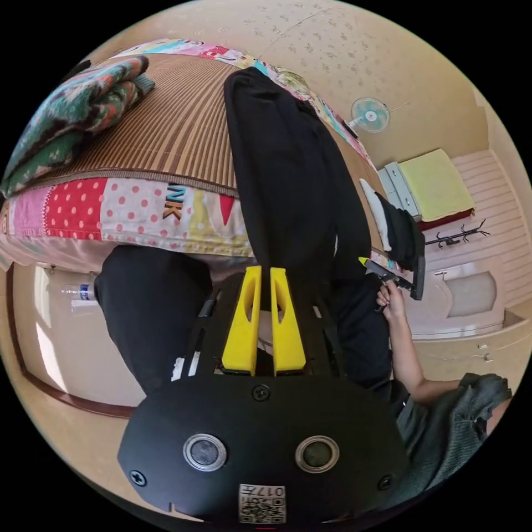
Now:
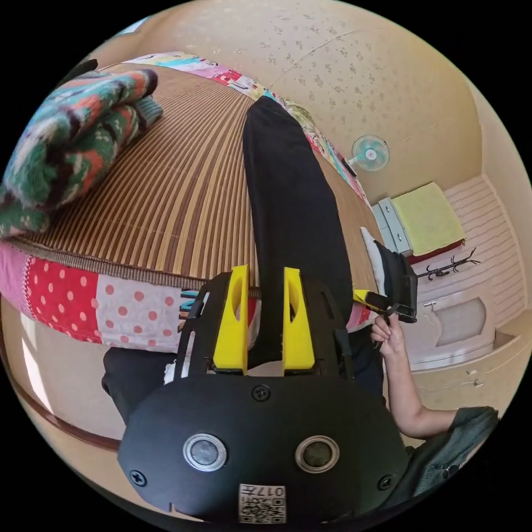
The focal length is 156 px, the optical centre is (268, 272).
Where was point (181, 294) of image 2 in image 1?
[168, 188]
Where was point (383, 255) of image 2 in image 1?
[386, 209]
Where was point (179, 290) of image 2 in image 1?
[167, 184]
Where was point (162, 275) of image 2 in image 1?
[154, 173]
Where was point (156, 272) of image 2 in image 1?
[150, 171]
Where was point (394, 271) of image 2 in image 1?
[397, 223]
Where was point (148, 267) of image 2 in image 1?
[145, 168]
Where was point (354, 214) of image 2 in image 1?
[353, 167]
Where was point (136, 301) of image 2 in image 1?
[133, 193]
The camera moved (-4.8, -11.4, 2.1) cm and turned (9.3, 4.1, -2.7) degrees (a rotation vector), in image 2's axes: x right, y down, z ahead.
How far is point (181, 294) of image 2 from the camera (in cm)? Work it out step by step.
Match in image 1: (168, 188)
Lens distortion: too large to triangulate
Depth ≈ 15.0 cm
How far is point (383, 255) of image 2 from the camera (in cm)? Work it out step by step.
Match in image 1: (386, 209)
Lens distortion: too large to triangulate
Depth ≈ 70.5 cm
